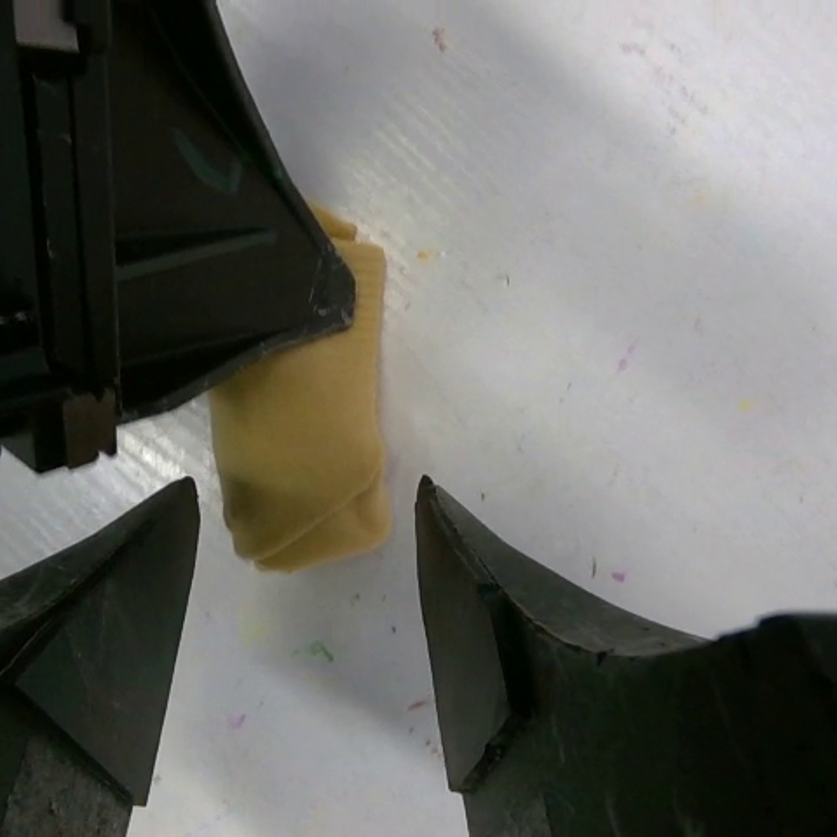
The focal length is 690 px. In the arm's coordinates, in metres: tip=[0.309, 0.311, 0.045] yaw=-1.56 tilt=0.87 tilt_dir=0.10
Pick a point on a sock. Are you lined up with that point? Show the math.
Sock: pixel (297, 422)
Where the gripper would land if it went straight down: (313, 491)
Gap right in the picture ≈ -0.004 m
Gap up in the picture ≈ 0.016 m
Picture right, in the arm's axes = (cos(yaw), sin(yaw)) = (cos(-1.56), sin(-1.56)) = (0.011, -1.000)
Picture up, in the arm's axes = (-sin(yaw), cos(yaw)) = (1.000, 0.011)
Move = gap right × picture right + gap up × picture up = -0.004 × (0.011, -1.000) + 0.016 × (1.000, 0.011) = (0.016, 0.004) m
New position = tip + move = (0.309, 0.311) + (0.016, 0.004) = (0.325, 0.315) m
Distance to move = √(0.016² + 0.004²) = 0.016 m
Lined up (within 0.02 m)? 0.016 < 0.02, so yes
